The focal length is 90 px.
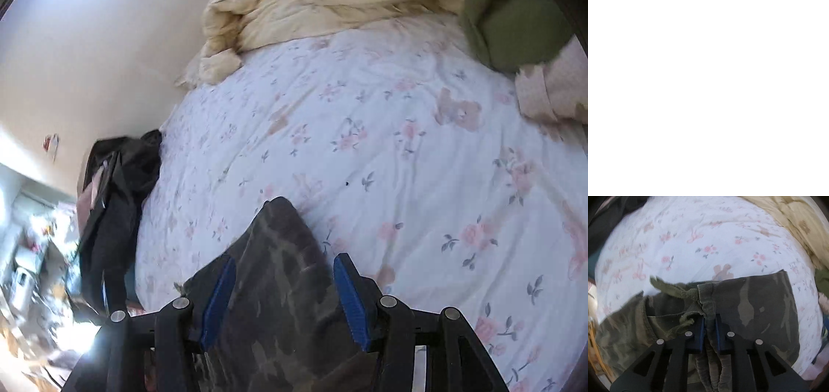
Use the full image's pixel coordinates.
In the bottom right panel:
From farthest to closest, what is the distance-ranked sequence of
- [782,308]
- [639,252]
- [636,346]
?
[639,252]
[782,308]
[636,346]

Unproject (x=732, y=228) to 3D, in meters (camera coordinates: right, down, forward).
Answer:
(0.069, -0.191, 0.214)

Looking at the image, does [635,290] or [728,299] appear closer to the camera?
[728,299]

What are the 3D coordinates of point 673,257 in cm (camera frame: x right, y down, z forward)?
(-8.0, -8.2, 18.4)

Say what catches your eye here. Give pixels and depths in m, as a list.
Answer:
- camouflage pants (761, 307): 0.135 m
- floral bedsheet (693, 241): 0.197 m
- knotted drawstring (684, 292): 0.113 m

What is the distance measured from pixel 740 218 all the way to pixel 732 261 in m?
0.214

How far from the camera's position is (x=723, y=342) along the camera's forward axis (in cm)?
7.2

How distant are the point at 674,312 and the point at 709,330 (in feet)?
0.158

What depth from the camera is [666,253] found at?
0.186m

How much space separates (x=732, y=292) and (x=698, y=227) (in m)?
0.208

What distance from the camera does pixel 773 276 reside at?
150 millimetres

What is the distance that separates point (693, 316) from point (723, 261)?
0.436 ft

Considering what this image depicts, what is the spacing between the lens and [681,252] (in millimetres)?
188

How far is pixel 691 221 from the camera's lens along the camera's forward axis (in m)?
0.214

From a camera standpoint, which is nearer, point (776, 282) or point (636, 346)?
point (636, 346)

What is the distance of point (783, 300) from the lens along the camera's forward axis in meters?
0.142

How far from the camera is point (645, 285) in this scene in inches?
6.53

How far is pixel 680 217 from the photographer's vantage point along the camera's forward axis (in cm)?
21.7
